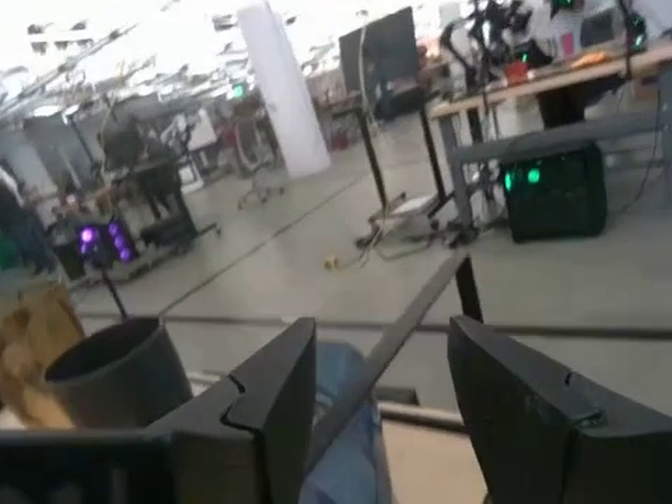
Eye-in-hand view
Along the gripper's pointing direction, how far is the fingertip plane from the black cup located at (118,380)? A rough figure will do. Approx. 13 cm
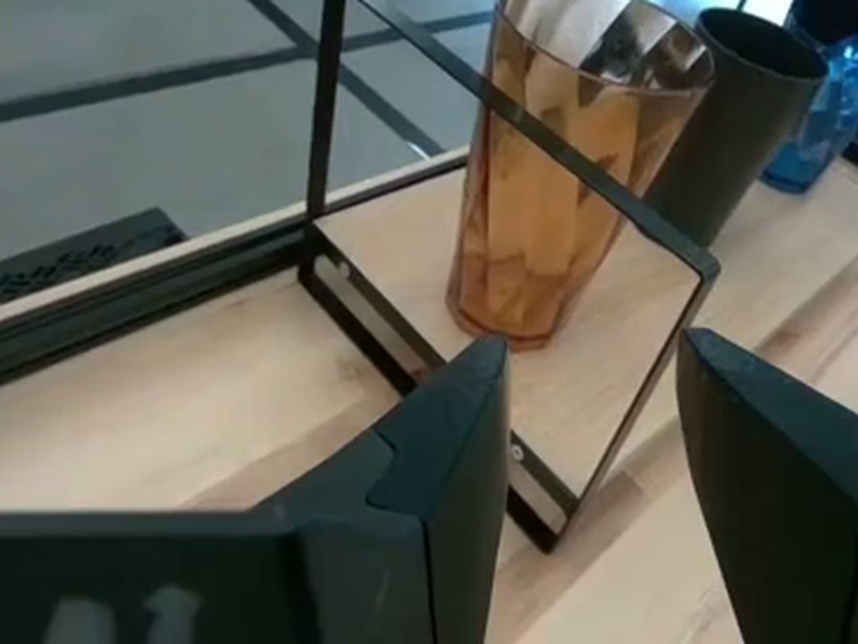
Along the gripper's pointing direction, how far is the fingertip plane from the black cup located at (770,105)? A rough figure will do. Approx. 30 cm
